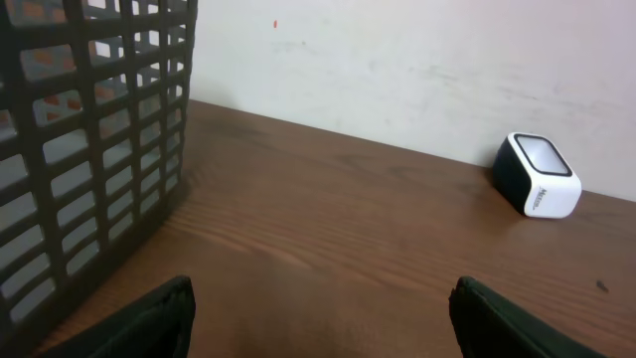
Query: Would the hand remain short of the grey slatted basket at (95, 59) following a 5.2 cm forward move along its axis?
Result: Yes
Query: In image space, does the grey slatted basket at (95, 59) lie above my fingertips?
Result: Yes
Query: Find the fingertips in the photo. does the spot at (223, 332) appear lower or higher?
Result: Lower
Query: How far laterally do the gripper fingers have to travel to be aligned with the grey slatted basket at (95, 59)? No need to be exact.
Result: 5 in left
